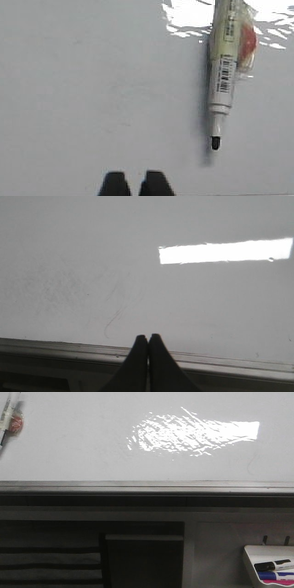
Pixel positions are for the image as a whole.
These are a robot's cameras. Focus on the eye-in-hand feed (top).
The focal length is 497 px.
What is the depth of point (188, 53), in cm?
32.9
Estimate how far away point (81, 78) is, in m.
0.32
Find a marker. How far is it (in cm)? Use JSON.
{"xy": [226, 46], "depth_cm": 30.4}
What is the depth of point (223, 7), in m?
0.32
